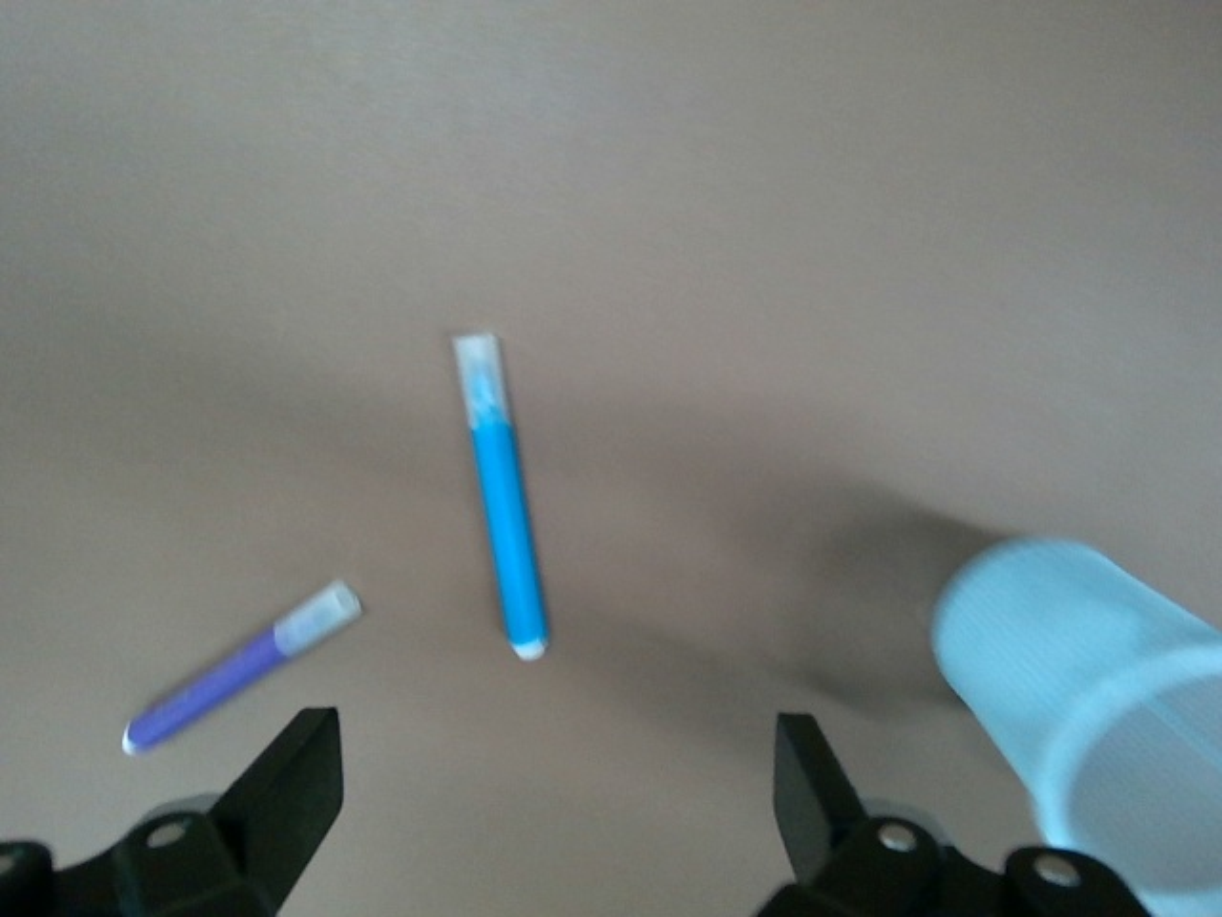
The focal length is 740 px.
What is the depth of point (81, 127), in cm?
27.8
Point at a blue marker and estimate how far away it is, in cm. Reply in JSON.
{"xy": [478, 352], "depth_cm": 28.5}
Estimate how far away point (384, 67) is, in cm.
26.7
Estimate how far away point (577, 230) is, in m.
0.276
